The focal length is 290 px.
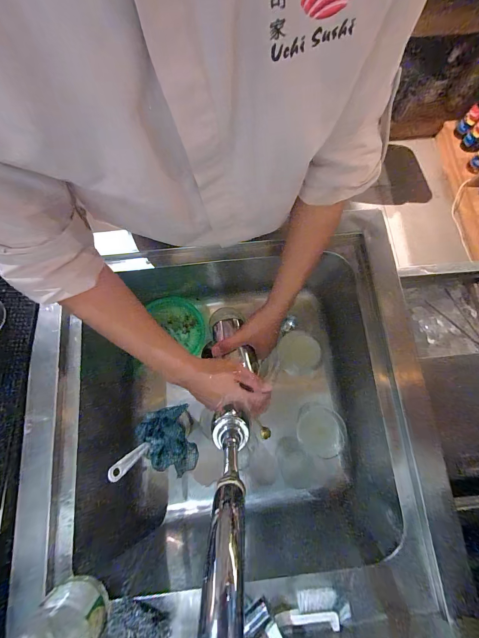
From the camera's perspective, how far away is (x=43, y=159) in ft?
0.696

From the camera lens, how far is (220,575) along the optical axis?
0.168 metres

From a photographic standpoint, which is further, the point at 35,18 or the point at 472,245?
the point at 472,245

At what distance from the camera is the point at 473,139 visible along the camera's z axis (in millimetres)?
1211

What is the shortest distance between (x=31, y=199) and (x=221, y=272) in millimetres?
532

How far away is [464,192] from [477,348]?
0.972m

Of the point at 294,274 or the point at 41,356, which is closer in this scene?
the point at 294,274

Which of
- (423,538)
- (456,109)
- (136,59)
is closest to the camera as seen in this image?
(136,59)

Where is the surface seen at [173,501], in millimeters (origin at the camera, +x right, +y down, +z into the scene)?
(-146, 406, 689)

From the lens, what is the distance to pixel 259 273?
745 millimetres

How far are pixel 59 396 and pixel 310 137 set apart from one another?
51.6 centimetres

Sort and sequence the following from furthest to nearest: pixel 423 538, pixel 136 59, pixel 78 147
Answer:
1. pixel 423 538
2. pixel 78 147
3. pixel 136 59

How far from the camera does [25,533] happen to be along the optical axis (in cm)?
44.7

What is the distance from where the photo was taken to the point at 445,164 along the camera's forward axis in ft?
4.448

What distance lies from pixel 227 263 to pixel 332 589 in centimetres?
64.9

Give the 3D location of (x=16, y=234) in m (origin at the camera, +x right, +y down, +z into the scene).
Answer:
(-0.208, -0.082, 0.271)

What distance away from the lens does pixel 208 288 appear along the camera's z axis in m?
0.765

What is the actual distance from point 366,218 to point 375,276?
0.369ft

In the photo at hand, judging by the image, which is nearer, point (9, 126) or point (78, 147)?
point (9, 126)

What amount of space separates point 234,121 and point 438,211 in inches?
64.43

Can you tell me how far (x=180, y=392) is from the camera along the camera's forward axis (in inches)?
29.63

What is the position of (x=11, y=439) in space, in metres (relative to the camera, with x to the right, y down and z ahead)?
(-0.348, 0.179, 0.469)

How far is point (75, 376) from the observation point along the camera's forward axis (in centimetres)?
50.1
